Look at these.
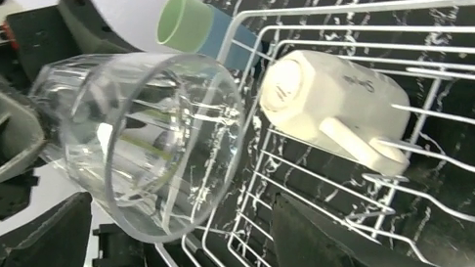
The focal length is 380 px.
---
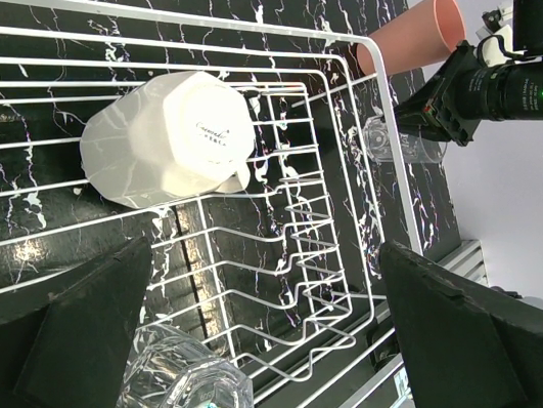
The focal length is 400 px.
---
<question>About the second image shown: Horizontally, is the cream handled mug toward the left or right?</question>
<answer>left</answer>
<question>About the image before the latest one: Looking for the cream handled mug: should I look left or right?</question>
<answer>right</answer>
